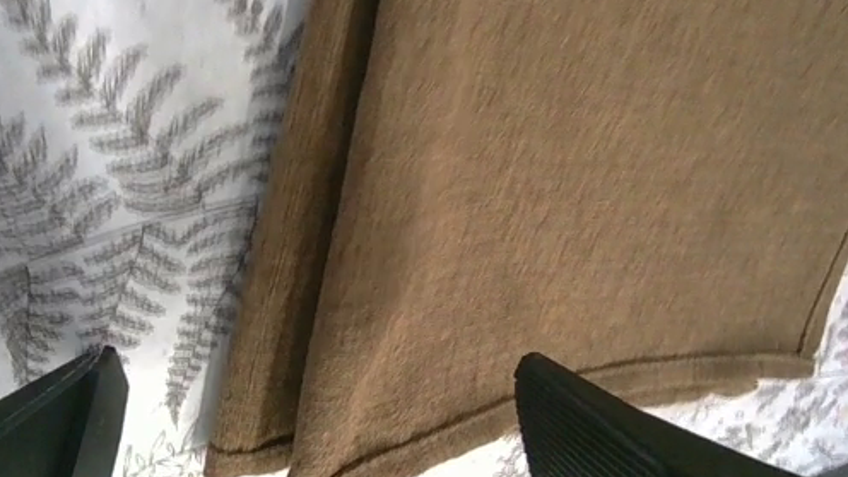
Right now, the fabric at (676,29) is 5 inches from the gripper tips.
